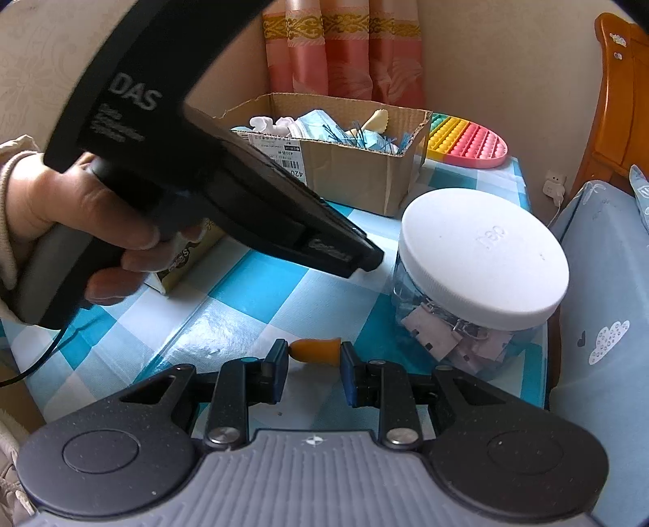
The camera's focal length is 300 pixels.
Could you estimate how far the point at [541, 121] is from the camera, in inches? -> 29.0 in
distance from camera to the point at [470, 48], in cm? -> 70.2 cm
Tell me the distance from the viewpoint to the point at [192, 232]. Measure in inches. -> 5.2 in
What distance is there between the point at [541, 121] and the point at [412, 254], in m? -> 1.115 m
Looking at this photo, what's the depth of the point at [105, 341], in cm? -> 18.7 cm
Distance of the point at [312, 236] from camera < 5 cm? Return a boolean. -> false
